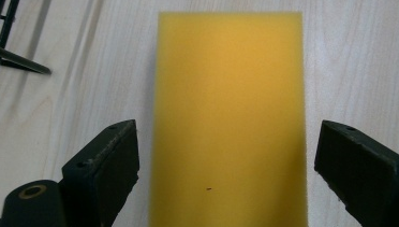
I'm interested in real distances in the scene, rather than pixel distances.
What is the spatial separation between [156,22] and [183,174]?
9.9cm

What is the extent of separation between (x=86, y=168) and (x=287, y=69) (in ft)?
0.291

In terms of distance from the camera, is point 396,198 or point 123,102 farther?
point 123,102

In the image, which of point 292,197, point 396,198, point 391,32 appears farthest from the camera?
point 391,32

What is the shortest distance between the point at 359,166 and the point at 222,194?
0.052 metres

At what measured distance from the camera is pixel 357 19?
0.469 feet

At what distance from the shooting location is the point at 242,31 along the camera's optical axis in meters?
0.108

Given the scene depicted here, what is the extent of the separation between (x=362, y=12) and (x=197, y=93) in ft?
0.404

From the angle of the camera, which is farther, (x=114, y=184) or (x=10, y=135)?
(x=10, y=135)

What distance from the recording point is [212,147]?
0.102m

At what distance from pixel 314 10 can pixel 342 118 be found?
70 millimetres

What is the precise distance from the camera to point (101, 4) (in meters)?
0.155

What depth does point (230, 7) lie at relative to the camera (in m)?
0.149

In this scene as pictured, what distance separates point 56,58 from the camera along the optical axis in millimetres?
151

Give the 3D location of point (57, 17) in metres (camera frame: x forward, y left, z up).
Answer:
(0.155, 0.093, 0.062)

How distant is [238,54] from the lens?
107 mm

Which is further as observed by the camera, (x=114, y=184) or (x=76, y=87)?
(x=76, y=87)

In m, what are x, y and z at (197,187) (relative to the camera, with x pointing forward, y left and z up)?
(0.100, 0.001, -0.032)

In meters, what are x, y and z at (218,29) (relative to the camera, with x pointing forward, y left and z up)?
(0.109, -0.009, 0.039)

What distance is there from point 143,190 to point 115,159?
2.59 inches

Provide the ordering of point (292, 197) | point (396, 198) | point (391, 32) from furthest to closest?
point (391, 32) → point (292, 197) → point (396, 198)

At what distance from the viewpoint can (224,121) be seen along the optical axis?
0.103 meters

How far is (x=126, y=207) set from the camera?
5.29 inches
